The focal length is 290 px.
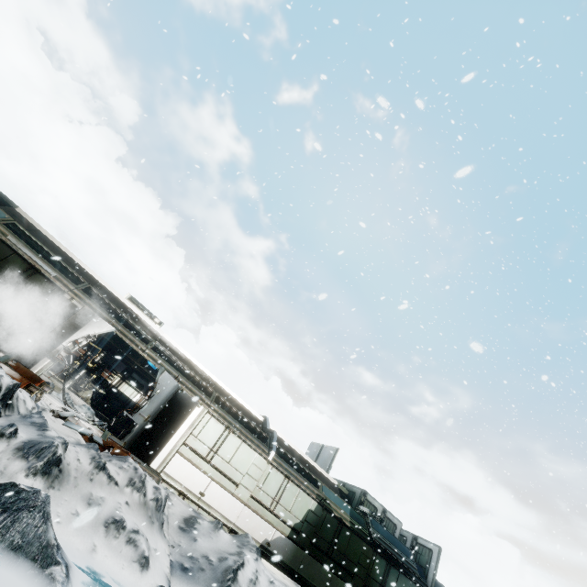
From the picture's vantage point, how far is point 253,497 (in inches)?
481

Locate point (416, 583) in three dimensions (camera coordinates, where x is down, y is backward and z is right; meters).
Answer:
(14.77, -14.93, 6.28)

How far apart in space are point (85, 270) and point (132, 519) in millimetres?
11342

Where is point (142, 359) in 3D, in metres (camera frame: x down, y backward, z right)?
(4.36, -19.25, -9.90)

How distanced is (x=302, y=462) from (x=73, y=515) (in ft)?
40.8

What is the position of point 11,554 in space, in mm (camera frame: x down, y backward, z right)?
(3653, -4109, -3949)

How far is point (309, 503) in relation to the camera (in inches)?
524

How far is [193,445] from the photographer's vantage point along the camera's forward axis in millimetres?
11641

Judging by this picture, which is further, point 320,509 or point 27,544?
point 320,509

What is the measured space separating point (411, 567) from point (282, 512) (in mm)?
7823

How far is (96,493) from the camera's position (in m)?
6.60

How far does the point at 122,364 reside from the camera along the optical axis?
60.1ft

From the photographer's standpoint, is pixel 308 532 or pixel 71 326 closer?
pixel 71 326

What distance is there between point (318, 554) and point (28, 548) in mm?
12595

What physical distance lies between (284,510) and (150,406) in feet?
24.1

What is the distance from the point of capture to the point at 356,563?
13.6 metres

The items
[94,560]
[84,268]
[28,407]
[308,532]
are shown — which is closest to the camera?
[94,560]

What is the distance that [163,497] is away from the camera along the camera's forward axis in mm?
8188

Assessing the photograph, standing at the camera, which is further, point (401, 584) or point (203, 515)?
point (401, 584)

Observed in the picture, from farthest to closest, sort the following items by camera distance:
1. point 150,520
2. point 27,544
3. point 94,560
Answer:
point 150,520 > point 94,560 > point 27,544

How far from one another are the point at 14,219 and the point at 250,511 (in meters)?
15.9

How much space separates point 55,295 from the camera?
423 inches

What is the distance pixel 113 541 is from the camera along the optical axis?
6.04 m
